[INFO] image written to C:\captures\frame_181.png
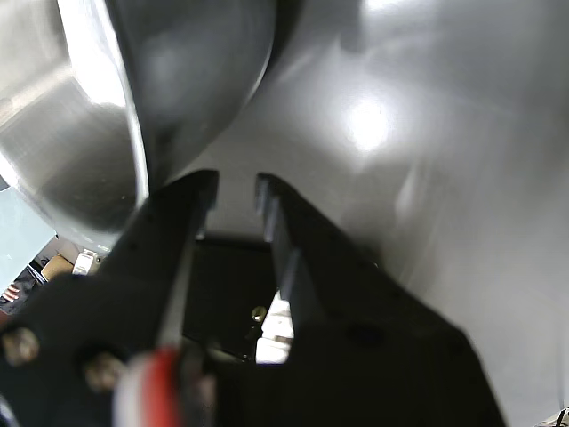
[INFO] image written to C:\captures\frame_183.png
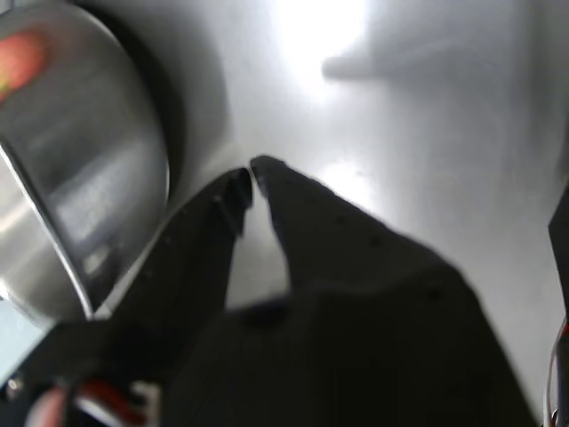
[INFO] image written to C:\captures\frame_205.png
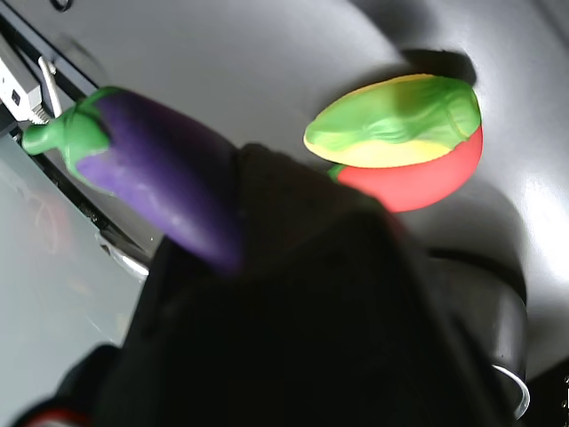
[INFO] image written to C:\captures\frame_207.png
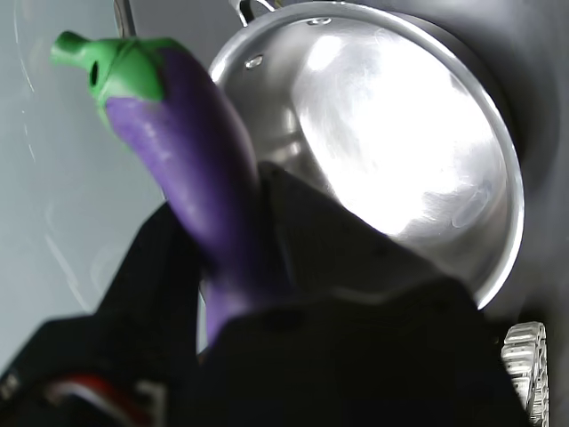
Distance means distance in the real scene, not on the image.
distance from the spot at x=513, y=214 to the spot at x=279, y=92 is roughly 20.3 centimetres
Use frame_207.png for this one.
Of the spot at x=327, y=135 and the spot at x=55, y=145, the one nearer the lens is the spot at x=327, y=135.
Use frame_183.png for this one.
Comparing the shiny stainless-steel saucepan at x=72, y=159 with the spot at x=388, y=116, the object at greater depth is the spot at x=388, y=116.
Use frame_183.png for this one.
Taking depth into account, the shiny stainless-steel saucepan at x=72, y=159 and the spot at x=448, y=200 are 16.8 centimetres apart.
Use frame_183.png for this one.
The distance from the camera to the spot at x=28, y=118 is 11.4 centimetres.
